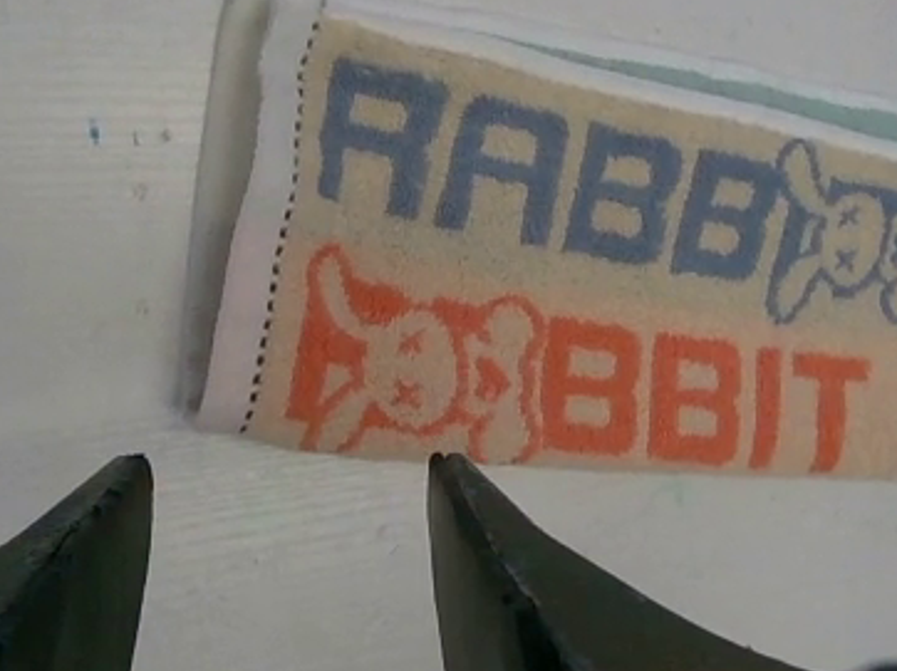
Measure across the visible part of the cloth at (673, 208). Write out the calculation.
Actual size ≈ 13.2 cm
Edge pixels: (644, 465), (690, 59)
Size in pixels = sqrt((690 - 644)^2 + (465 - 59)^2) = 409 px
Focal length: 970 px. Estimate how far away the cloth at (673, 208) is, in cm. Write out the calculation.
Distance from the camera = focal length * actual size / size in pixels = 970 * 13.2 / 409 = 31.3 cm
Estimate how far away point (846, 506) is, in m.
0.347
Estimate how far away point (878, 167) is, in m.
0.338
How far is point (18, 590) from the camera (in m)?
0.091
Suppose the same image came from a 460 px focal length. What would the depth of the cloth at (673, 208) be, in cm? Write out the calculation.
Distance from the camera = focal length * actual size / size in pixels = 460 * 13.2 / 409 = 14.8 cm
